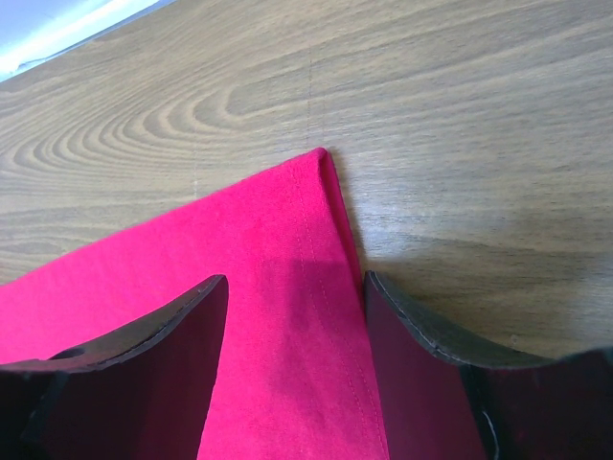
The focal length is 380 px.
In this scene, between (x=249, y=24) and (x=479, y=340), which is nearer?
(x=479, y=340)

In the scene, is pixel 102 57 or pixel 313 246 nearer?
pixel 313 246

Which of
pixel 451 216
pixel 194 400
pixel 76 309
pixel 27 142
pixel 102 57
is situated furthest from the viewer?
pixel 27 142

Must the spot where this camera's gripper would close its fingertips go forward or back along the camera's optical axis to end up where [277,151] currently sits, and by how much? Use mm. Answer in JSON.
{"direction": "forward", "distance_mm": 22}

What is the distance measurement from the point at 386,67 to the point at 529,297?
0.096 m

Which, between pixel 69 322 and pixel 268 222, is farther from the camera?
pixel 69 322

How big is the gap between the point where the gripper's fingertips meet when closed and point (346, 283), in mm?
21

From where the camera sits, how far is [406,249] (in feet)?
0.471

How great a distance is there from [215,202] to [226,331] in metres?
0.066

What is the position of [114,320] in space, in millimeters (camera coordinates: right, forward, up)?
(-128, 248, -58)

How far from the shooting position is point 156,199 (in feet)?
0.714

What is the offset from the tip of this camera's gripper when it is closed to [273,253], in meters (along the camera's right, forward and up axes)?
(-0.011, 0.026, 0.010)

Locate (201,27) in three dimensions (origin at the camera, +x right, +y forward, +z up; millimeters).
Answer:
(-54, 189, 104)

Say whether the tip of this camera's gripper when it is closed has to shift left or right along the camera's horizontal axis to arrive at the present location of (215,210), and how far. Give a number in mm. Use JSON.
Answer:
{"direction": "left", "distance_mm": 41}

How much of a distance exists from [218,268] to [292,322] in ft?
0.165

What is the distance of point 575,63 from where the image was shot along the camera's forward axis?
0.112m

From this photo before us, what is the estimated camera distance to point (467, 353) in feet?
0.235

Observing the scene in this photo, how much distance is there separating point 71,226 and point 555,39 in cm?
29.5

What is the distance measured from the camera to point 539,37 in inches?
4.58

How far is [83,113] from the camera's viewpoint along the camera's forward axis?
250mm

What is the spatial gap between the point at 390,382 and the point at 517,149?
84 mm

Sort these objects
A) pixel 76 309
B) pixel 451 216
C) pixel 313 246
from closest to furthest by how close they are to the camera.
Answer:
1. pixel 451 216
2. pixel 313 246
3. pixel 76 309

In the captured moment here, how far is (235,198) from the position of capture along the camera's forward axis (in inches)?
7.24

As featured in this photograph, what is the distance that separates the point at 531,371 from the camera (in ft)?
0.137

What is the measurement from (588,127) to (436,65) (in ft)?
0.170

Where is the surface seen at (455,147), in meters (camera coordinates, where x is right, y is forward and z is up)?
(0.051, 0.132, 0.030)

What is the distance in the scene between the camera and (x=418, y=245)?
141 mm
